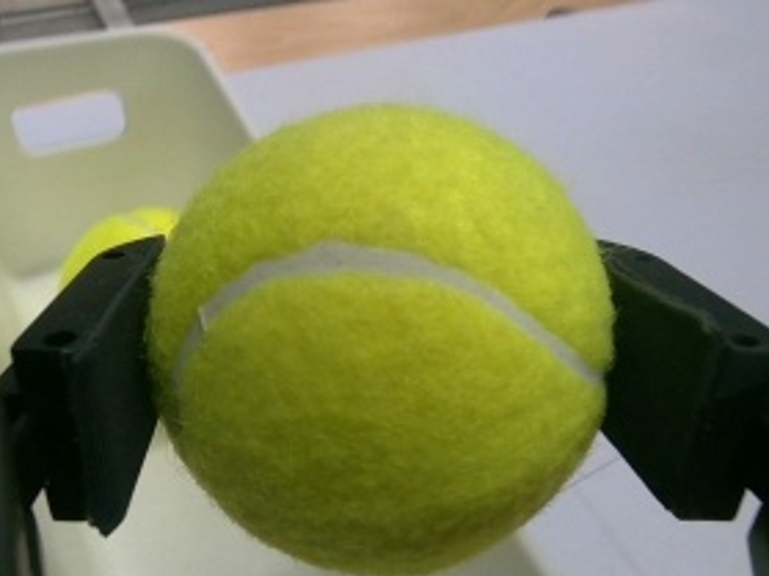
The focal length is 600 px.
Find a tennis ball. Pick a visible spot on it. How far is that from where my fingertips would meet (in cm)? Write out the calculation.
Where the fingertips would meet: pixel (357, 305), depth ≈ 10.8 cm
Tennis ball: pixel (381, 312), depth ≈ 5.6 cm
Forward = object depth - fingertip depth = 5.6 - 10.8 = -5.2 cm
Right of the fingertips ≈ 0.0 cm
Down from the fingertips ≈ 0.3 cm
Total distance = √(forward² + right² + down²) = √((-5.2)² + 0.0² + 0.3²) = 5.2 cm
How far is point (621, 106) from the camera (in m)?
0.41
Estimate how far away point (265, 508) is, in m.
0.07
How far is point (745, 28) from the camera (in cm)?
50.6
